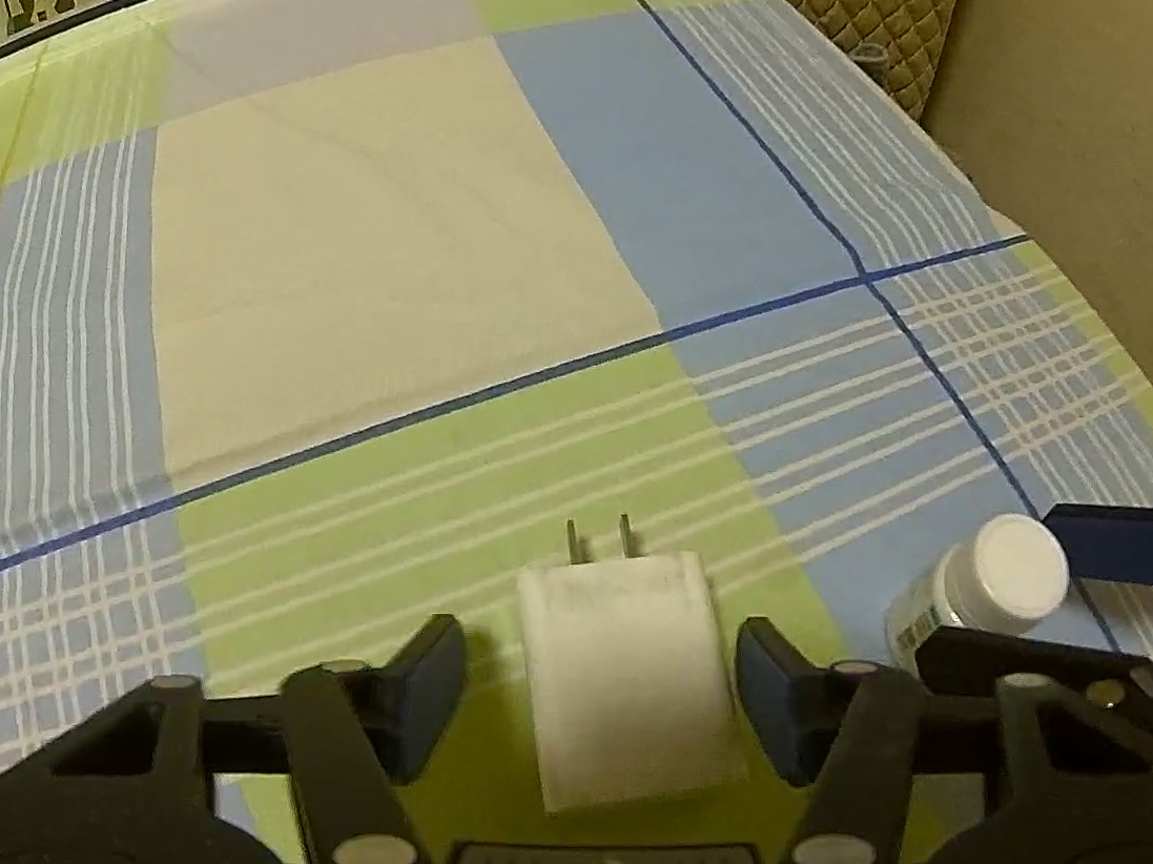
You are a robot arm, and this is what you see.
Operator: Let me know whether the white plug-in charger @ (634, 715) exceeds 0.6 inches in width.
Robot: Yes.
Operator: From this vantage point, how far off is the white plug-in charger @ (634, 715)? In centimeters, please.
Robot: 13.2 centimeters.
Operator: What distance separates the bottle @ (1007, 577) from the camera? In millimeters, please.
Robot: 147 millimeters.
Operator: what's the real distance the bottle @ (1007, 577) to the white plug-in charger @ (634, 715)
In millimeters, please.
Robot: 82 millimeters.
